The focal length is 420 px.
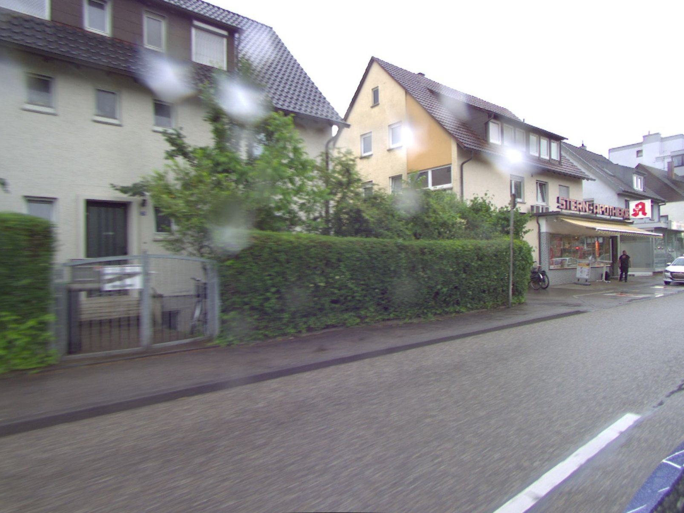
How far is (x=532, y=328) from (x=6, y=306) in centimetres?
868

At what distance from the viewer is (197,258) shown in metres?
6.46

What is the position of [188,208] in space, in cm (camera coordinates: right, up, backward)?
(-276, 83, -757)

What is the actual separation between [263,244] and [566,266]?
61.8 ft

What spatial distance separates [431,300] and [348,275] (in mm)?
2568

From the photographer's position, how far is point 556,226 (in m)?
20.3

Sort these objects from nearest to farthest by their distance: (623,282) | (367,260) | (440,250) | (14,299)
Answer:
1. (14,299)
2. (367,260)
3. (440,250)
4. (623,282)

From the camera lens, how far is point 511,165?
21.6 metres

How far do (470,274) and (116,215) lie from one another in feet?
28.9

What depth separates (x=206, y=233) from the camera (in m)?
7.48

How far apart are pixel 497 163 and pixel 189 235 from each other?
17559 millimetres

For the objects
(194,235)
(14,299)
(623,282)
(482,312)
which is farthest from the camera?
(623,282)

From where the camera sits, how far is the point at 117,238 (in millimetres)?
10373

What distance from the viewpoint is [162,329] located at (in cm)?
1096

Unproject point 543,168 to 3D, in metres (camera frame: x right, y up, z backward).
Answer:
(11.21, 4.73, -23.73)

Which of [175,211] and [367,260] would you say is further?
[367,260]

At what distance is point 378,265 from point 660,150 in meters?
71.1

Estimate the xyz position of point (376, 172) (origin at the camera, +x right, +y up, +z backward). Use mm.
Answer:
(1881, 4379, -22838)

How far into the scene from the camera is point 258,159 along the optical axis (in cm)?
815

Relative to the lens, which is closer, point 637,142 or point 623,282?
point 623,282

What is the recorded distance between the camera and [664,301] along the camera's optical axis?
46.1 feet

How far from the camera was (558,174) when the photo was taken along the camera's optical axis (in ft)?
81.8
